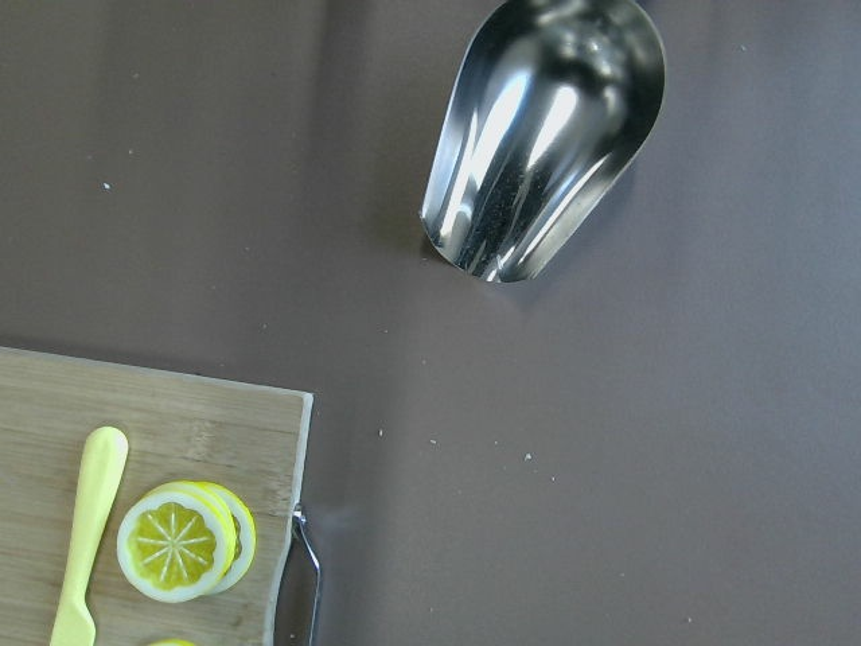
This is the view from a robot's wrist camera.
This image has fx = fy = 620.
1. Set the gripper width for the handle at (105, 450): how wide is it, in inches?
It measures about 0.7 in.
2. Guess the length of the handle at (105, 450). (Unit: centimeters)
Around 9.2 cm, longest side.
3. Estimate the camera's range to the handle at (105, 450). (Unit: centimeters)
About 32.2 cm.
